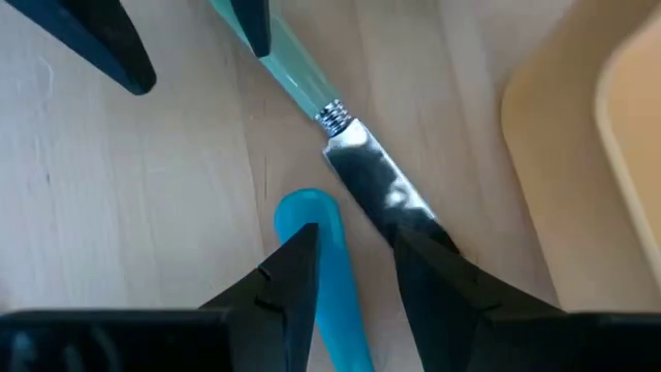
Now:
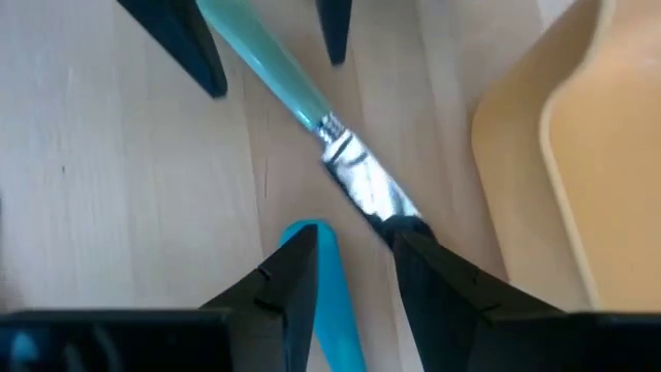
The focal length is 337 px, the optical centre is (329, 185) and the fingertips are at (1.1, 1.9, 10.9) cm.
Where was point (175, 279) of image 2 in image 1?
[170, 284]
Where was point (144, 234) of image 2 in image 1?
[134, 239]
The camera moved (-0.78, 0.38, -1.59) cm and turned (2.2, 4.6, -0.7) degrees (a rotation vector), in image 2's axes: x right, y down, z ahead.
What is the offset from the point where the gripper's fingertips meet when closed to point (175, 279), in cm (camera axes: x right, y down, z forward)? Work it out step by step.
Match in image 1: (170, 284)
Lens distortion: small
Without the rotation = (170, 284) rotated by (-2.2, -4.6, 0.7) degrees = (132, 301)
Disparity in x = 132 − 175 = -43 px
Pixels from centre = 132 − 329 = -197 px
Depth = (focal length × move right − pixels from centre × move ahead) / disparity = (337 × (-0.78) − (-197) × (-1.59)) / (-43) = (-262.86 − 313.23) / (-43) = -576.09 / (-43) = 13.4 cm
Right of the camera = (x − centre x) × depth / focal length = (175 − 329) × 13.4 / 337 = -6.1 cm
Down from the camera = (y − centre y) × depth / focal length = (279 − 185) × 13.4 / 337 = 3.7 cm
Offset = (right, down, depth) − fingertips = (-6.1, 3.7, 13.4) − (1.1, 1.9, 10.9) = (-7.2, 1.8, 2.5) cm
If I closed now, would that point be between the fingertips? no
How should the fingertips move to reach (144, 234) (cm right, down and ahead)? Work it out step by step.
Match in image 1: (134, 239)
Lens distortion: small
Without the rotation = (134, 239) rotated by (-2.2, -4.6, 0.7) degrees = (94, 253)
Disparity in x = 94 − 144 = -50 px
Pixels from centre = 94 − 329 = -235 px
Depth = (focal length × move right − pixels from centre × move ahead) / disparity = (337 × (-0.78) − (-235) × (-1.59)) / (-50) = (-262.86 − 373.65) / (-50) = -636.51 / (-50) = 12.7 cm
Right of the camera = (x − centre x) × depth / focal length = (144 − 329) × 12.7 / 337 = -7.0 cm
Down from the camera = (y − centre y) × depth / focal length = (234 − 185) × 12.7 / 337 = 1.8 cm
Offset = (right, down, depth) − fingertips = (-7.0, 1.8, 12.7) − (1.1, 1.9, 10.9) = (-8.1, -0.1, 1.8) cm
If I closed now, would that point be between the fingertips? no
